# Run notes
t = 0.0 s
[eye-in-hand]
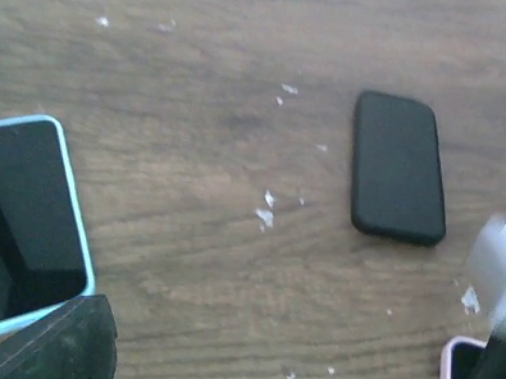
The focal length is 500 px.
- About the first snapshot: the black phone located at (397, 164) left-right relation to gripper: Right.
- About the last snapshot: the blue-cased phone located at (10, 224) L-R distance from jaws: Left 19cm.
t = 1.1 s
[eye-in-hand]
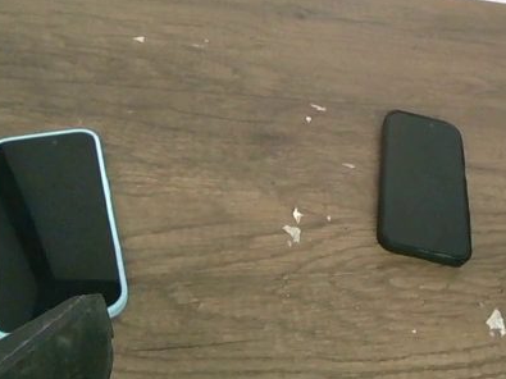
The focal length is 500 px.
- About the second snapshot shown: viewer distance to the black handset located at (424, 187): 43cm.
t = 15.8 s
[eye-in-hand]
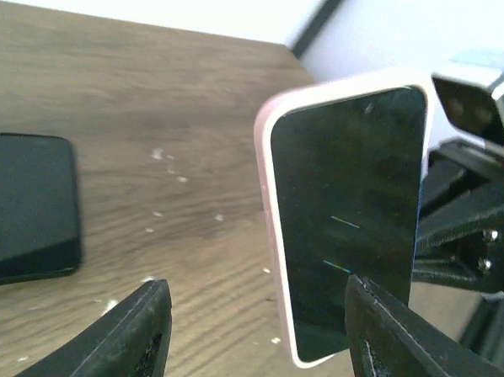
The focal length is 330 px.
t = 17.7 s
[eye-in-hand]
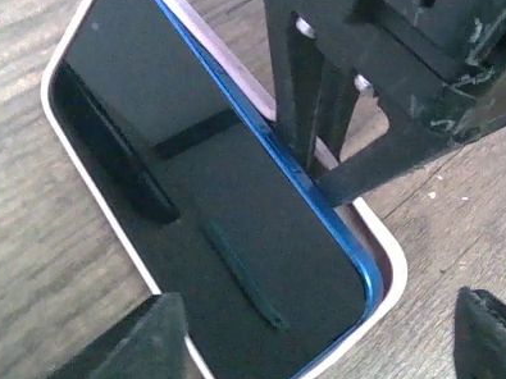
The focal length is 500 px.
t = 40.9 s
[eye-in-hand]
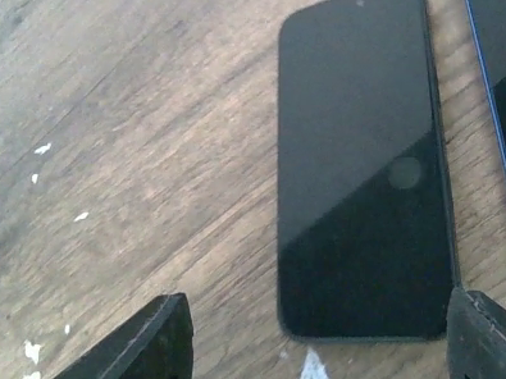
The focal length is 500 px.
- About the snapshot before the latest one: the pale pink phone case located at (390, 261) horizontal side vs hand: Right.
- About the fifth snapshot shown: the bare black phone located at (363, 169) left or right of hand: Right.
